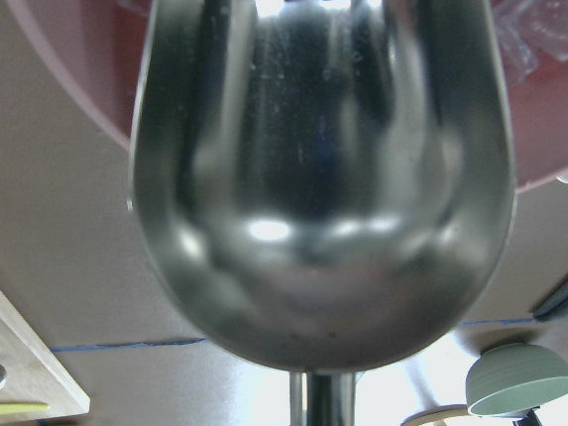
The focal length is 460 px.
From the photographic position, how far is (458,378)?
0.661 meters

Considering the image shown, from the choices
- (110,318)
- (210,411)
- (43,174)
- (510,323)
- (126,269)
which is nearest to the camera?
(43,174)

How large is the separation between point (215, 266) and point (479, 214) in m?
0.078

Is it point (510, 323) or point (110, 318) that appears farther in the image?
point (510, 323)

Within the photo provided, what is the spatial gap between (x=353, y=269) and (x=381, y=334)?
0.063ft

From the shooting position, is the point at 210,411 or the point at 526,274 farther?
the point at 210,411

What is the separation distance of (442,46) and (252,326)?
0.097 meters

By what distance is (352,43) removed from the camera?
5.40 inches

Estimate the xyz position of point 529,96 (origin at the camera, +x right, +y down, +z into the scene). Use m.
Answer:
(0.088, -0.042, 0.164)

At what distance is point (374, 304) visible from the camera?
0.423 ft

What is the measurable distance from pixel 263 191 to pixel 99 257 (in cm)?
22.5

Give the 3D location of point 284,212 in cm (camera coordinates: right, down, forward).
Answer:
(0.0, 0.0, 13.6)

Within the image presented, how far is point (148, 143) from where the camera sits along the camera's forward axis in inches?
4.90

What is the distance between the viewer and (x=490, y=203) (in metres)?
0.133

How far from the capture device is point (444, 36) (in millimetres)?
133

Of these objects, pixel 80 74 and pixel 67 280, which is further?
pixel 67 280

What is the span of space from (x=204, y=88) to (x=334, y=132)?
0.131 feet

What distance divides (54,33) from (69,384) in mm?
458

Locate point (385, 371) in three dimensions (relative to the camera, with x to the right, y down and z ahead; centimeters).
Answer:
(13.0, 20.3, 59.3)

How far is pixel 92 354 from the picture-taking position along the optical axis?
44.0 cm

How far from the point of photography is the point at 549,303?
1.566ft

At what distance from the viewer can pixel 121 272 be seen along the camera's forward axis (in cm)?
34.0

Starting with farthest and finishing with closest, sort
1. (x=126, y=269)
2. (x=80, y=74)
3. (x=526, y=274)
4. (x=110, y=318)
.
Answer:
(x=526, y=274) → (x=110, y=318) → (x=126, y=269) → (x=80, y=74)
